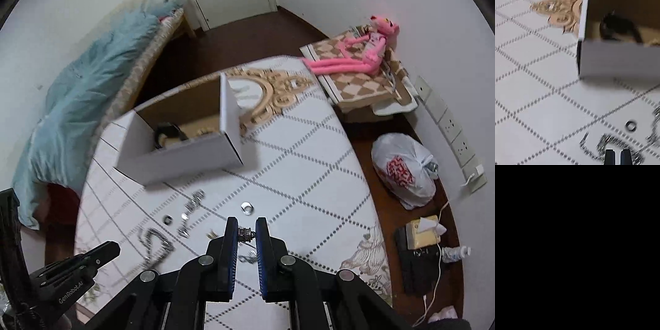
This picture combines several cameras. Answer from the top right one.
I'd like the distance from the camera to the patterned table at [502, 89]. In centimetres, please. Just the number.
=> 23
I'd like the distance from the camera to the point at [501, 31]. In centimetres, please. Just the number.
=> 28
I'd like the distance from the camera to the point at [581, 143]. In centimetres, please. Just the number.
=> 19
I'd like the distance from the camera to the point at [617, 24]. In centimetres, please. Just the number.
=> 26
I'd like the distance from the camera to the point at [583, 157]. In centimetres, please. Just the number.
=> 19
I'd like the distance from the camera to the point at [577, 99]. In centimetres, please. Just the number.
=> 22
